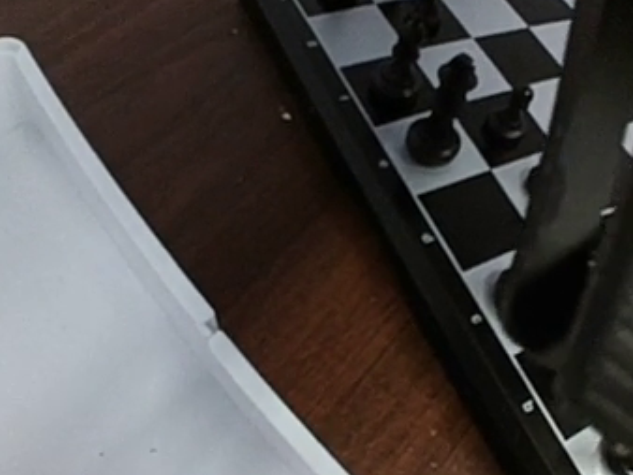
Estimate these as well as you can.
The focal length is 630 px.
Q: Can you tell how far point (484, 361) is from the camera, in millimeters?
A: It's roughly 184 mm from the lens.
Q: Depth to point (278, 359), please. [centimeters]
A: 19.7 cm.
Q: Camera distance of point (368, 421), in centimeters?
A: 18.8 cm from the camera.
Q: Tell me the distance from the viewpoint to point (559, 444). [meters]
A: It's 0.171 m away.
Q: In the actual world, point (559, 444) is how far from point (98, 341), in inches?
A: Best guess: 5.7 in.
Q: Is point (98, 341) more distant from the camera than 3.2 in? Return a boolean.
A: True
